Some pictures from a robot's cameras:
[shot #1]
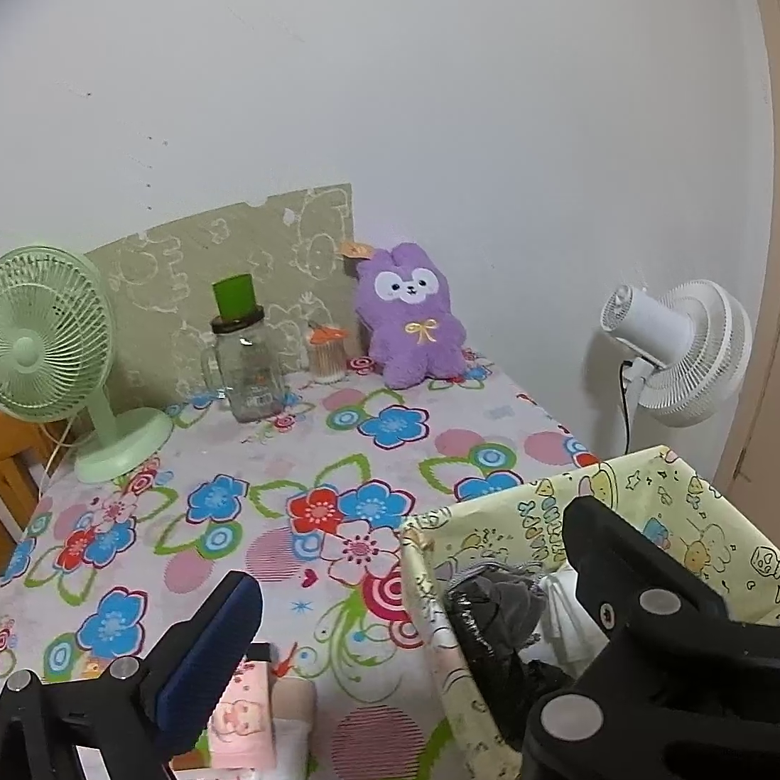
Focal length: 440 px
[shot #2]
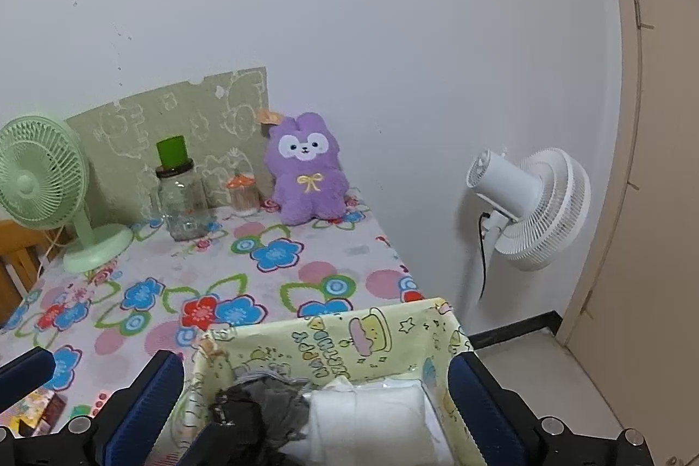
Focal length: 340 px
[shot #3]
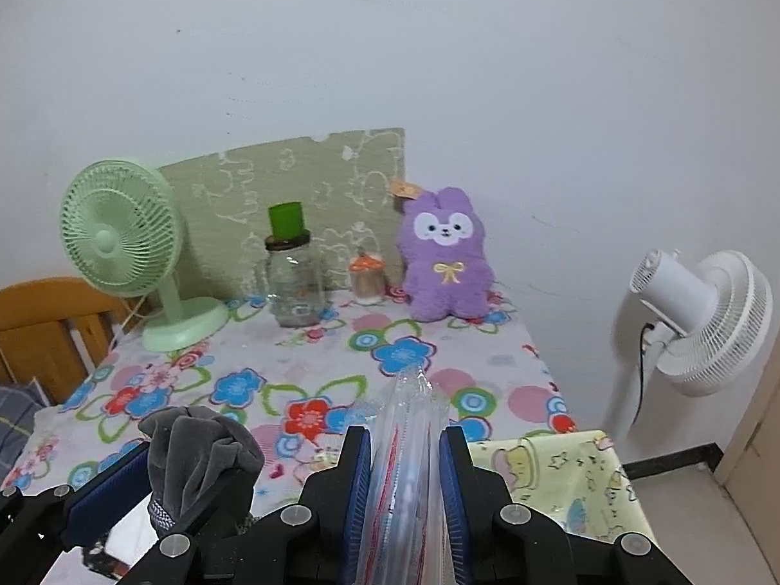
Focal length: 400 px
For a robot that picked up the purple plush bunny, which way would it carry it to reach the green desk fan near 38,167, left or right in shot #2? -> left
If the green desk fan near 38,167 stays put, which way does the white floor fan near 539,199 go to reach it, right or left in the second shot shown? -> left
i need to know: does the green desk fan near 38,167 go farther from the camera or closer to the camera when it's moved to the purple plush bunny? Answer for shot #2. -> farther
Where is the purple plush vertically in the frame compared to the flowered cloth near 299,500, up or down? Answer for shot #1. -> up
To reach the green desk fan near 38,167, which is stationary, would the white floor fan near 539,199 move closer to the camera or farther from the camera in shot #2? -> closer
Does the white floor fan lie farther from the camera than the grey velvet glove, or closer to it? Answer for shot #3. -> farther
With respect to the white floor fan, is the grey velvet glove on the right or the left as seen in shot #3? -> left
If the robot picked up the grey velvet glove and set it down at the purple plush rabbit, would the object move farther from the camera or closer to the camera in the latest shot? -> farther
